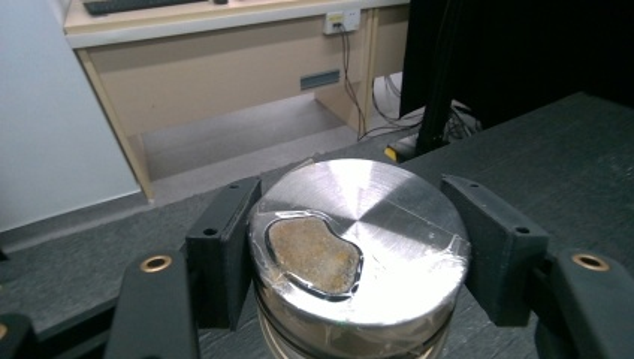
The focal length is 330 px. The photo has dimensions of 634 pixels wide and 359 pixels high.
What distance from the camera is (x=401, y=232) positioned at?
0.081m

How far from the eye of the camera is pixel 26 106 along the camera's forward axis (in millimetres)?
1165

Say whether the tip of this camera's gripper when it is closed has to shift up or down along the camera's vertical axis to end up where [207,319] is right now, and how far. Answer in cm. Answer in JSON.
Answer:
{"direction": "down", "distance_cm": 2.5}

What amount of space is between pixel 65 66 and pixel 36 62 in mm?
77

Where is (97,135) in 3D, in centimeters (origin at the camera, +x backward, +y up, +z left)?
(-133.6, 18.5, 90.7)

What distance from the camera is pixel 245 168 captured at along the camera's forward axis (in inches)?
70.58

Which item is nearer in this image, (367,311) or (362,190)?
(367,311)

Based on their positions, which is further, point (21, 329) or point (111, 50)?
point (111, 50)

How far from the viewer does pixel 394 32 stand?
1717 millimetres

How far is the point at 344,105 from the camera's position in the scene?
2.057m

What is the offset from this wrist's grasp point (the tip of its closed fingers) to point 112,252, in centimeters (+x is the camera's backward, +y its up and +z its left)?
(-117.5, -28.0, 82.5)

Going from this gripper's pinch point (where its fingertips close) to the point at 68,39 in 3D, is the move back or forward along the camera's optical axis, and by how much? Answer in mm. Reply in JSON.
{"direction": "forward", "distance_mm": 1014}

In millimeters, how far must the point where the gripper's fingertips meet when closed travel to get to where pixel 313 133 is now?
1978

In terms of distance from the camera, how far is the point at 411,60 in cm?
154.1

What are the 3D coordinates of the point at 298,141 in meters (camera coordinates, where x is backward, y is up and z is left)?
(-1.997, 0.237, 0.115)

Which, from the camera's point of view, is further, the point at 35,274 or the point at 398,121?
the point at 398,121

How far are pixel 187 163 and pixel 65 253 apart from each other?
0.731 m

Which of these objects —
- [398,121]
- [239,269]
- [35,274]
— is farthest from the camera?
[398,121]

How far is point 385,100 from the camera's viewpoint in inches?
77.34

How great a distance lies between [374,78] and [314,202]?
73.45 inches

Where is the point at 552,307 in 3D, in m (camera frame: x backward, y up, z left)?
(-0.065, -0.026, -0.048)

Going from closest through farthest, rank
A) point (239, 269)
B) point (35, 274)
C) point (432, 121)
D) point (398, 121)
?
point (239, 269), point (35, 274), point (432, 121), point (398, 121)

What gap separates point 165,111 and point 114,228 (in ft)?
1.811

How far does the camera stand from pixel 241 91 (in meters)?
1.544

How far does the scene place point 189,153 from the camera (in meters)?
1.930

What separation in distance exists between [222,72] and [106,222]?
2.796ft
